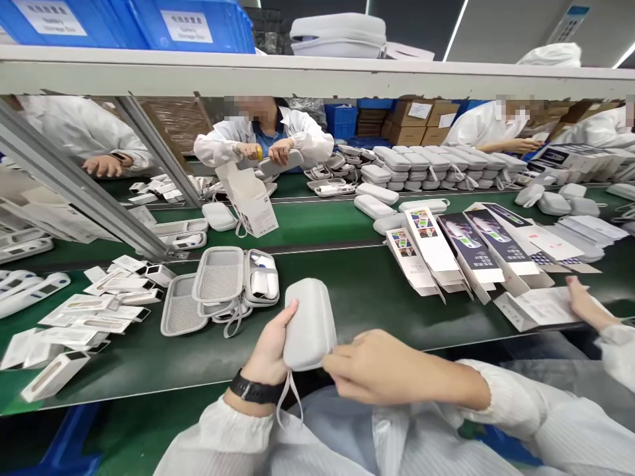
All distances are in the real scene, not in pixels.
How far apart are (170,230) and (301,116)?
794 millimetres

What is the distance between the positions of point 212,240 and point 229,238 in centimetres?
5.1

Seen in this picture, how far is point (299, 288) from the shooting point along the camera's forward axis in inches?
14.77

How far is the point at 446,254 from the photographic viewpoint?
397 millimetres

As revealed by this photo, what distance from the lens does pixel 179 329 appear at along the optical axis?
0.427 metres

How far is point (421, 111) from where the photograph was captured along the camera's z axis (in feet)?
8.190

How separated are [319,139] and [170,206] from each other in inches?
26.83

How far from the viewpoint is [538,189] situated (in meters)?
0.776

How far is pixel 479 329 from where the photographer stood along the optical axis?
0.456 metres

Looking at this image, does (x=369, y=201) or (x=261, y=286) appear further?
(x=369, y=201)

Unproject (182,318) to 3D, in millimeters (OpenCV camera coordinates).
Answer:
(-273, 218, 441)

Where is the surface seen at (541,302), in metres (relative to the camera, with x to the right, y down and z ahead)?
(0.489, 0.188, 0.412)

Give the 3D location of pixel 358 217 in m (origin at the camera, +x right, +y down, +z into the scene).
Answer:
(0.156, -0.101, 0.772)

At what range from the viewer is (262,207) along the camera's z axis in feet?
2.008

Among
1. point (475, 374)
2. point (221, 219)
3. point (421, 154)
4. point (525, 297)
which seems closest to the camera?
point (475, 374)

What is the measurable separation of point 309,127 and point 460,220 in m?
0.807

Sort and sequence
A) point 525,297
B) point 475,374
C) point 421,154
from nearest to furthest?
point 475,374, point 525,297, point 421,154

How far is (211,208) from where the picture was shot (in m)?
0.732

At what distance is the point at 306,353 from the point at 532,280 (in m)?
0.577

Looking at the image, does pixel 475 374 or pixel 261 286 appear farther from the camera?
pixel 261 286

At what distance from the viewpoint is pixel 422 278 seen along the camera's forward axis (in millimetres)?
439

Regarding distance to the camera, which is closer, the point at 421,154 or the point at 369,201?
the point at 369,201

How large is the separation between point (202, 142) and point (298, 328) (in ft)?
3.002
